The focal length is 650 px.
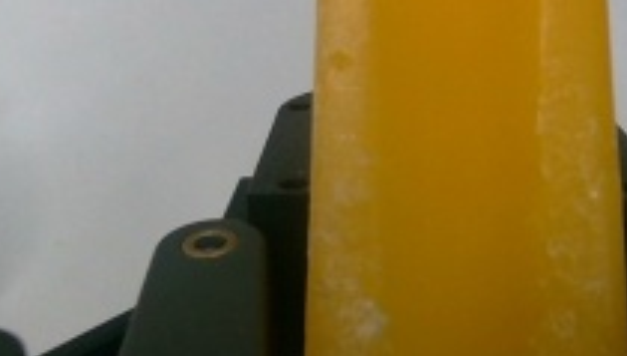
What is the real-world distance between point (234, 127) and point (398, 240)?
0.174m

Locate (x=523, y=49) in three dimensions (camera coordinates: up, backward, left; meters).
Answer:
(0.015, -0.074, -0.025)

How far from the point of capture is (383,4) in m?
0.076

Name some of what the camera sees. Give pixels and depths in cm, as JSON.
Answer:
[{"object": "yellow sponge", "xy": [464, 160], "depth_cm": 7.2}]

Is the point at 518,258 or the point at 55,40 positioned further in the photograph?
the point at 55,40

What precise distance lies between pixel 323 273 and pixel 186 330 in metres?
0.016

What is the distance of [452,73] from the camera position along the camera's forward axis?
74 millimetres

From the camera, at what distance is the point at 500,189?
0.071 meters

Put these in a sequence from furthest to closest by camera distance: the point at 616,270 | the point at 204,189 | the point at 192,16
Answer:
the point at 192,16 → the point at 204,189 → the point at 616,270

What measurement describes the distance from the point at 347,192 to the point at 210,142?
0.555ft

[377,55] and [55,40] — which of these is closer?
[377,55]

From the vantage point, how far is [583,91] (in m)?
0.073

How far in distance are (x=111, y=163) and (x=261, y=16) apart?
0.078 m

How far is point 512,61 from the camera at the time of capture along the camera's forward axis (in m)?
0.074

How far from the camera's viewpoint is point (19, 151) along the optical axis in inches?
9.50

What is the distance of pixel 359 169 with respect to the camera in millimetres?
74

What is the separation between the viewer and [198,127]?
240 millimetres

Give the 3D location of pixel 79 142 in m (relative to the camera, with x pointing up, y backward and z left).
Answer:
(0.013, -0.241, 0.082)
